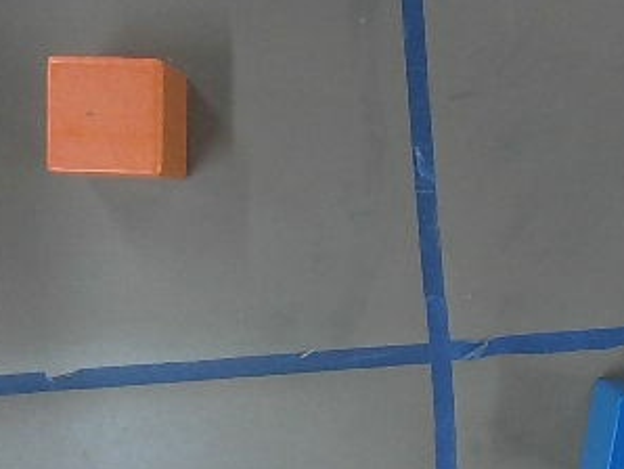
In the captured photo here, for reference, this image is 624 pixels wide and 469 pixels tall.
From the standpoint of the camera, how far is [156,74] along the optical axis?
0.42 m

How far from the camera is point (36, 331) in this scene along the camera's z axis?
47.8 centimetres

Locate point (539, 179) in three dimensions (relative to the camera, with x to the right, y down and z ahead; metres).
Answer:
(0.107, -0.026, 0.454)

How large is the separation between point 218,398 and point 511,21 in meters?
0.23

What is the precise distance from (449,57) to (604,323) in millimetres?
145

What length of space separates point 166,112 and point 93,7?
81 millimetres

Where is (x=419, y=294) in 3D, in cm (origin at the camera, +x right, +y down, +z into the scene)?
(5.1, 2.8, 46.0)

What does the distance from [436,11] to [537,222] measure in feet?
0.36

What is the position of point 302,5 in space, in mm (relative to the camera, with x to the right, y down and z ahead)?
(-4, -106, 464)

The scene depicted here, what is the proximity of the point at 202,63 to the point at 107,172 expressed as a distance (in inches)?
3.00

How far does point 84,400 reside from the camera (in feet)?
1.56

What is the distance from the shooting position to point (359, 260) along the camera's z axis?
18.22 inches

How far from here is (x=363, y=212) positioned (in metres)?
0.46

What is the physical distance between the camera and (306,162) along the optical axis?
0.47 meters

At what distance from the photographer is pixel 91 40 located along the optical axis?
0.47 m

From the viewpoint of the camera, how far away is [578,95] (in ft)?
1.48

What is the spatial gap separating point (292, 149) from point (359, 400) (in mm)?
124

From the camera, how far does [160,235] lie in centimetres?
47.2
